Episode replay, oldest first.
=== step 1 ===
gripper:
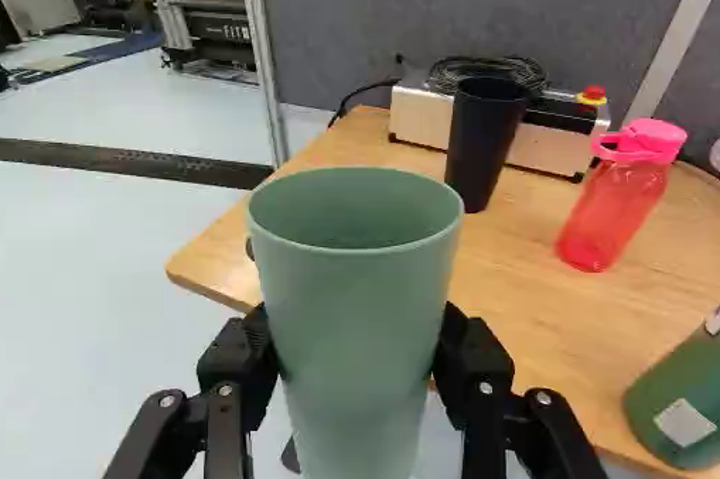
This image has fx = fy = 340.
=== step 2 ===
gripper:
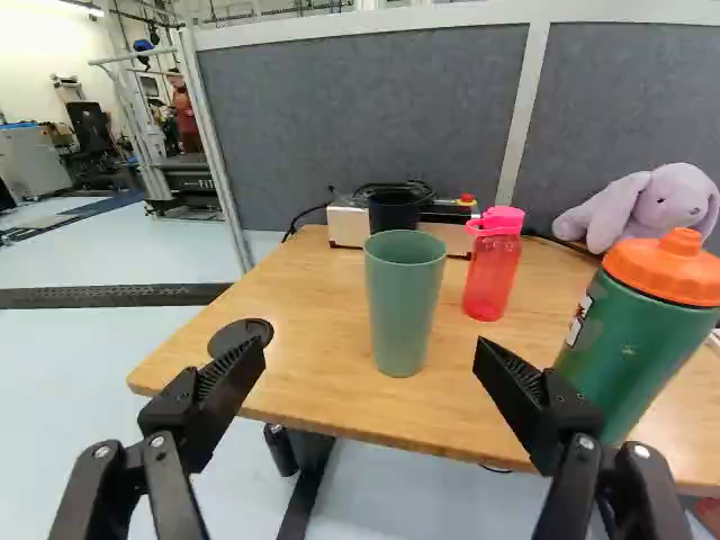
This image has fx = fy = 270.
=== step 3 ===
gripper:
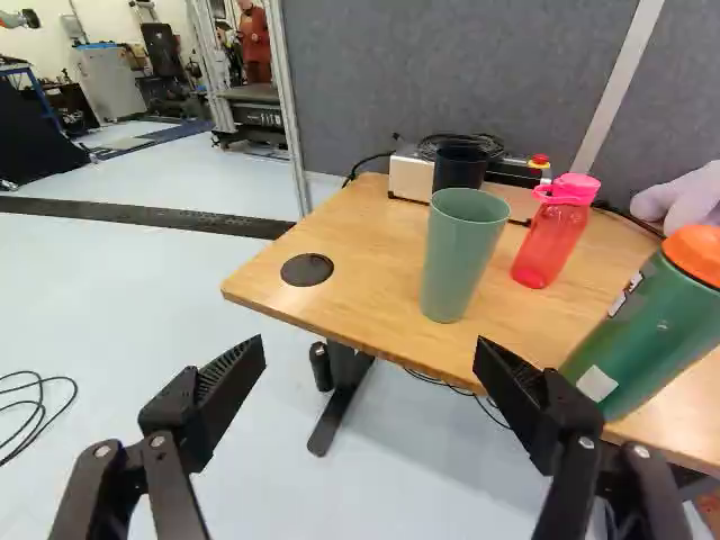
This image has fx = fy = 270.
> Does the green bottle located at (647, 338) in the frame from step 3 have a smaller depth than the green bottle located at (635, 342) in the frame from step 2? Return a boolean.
false
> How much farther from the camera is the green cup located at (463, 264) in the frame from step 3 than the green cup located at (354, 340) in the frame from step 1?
7.7 inches
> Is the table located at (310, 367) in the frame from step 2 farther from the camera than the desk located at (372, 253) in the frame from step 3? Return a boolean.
false
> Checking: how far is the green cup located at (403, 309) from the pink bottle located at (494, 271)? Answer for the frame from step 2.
7.4 inches
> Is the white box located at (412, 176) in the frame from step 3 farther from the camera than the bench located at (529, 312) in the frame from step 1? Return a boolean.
true
